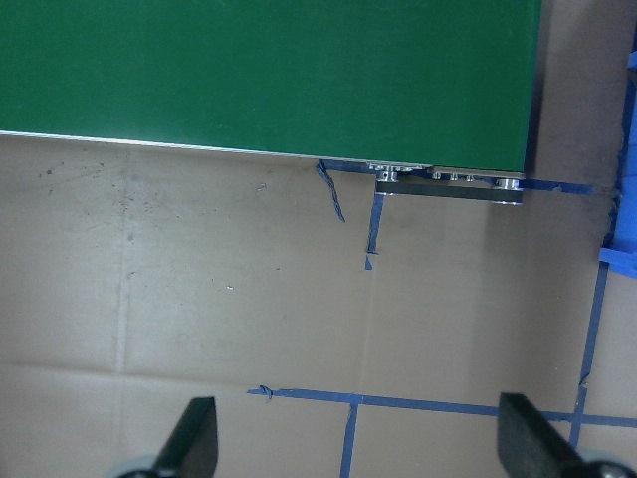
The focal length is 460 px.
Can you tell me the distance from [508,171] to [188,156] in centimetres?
29.9

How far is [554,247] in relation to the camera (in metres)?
0.471

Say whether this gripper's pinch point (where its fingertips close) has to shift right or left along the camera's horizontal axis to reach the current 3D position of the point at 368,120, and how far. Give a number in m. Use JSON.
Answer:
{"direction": "right", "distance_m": 0.029}

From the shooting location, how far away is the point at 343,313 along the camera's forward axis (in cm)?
47.7

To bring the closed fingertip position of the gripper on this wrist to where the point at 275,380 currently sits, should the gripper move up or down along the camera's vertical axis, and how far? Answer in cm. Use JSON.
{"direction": "down", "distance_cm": 9.0}

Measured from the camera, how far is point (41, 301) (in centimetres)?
47.4

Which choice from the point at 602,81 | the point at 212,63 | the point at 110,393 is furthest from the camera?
the point at 110,393

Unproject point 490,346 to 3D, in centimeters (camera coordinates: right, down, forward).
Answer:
(17.6, 11.1, 48.0)

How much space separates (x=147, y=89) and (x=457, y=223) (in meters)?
0.314

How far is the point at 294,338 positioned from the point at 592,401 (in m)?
0.322

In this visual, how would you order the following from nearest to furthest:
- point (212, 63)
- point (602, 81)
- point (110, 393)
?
1. point (212, 63)
2. point (602, 81)
3. point (110, 393)

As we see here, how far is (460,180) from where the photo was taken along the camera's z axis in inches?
15.93

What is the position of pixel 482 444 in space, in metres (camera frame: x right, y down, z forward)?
(0.172, 0.218, 0.491)

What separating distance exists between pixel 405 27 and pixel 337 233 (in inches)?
7.76

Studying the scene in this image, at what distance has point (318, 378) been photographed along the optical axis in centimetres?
48.3

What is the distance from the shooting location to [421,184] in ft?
1.341

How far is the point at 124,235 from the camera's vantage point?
468mm

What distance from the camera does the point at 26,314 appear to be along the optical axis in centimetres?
47.5

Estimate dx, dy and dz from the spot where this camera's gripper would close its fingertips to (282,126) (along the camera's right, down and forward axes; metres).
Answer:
(-0.044, -0.152, 0.229)

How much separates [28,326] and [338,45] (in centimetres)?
41.5

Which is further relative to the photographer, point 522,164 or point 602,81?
point 602,81

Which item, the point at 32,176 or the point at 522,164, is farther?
the point at 32,176

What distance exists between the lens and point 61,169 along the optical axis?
0.461 metres

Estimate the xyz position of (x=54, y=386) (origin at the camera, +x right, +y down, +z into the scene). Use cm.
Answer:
(-27.9, 15.5, 48.3)

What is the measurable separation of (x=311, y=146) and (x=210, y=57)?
111mm

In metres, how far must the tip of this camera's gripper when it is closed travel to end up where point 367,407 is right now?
0.350
